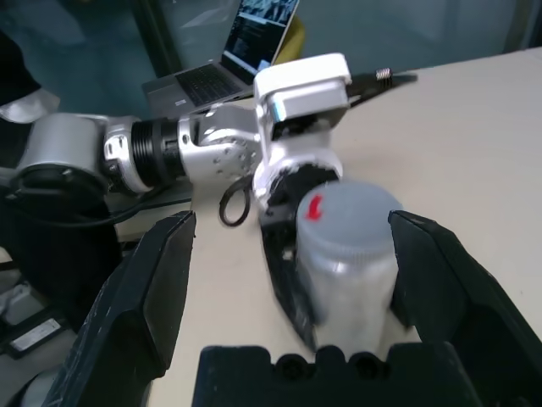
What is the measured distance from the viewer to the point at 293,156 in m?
0.23

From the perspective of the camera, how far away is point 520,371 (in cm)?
6.3

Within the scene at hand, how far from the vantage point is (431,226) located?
0.326 feet

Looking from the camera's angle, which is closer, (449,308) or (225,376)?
(225,376)

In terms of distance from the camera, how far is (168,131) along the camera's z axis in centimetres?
26.6

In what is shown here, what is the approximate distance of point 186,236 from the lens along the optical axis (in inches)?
4.45

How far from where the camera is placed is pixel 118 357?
0.243ft

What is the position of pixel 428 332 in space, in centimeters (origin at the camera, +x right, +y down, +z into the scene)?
(4.4, 3.5, 8.9)

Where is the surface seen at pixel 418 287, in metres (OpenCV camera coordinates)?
(0.045, 0.025, 0.097)

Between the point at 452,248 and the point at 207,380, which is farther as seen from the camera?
the point at 452,248

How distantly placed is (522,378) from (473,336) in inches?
0.48

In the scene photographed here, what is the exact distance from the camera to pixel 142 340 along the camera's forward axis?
3.18 inches

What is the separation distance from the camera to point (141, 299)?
0.08 metres

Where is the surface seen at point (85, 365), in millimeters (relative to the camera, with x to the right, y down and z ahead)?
(-36, 33, 66)

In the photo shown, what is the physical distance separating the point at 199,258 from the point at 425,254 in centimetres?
29.0

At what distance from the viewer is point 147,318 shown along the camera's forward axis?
7.9 cm

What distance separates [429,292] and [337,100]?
13.7cm

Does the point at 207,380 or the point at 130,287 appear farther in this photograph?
the point at 130,287

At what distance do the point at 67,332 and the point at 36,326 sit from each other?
8.2cm

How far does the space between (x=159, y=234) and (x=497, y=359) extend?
0.295 ft

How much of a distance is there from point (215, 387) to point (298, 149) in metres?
0.19
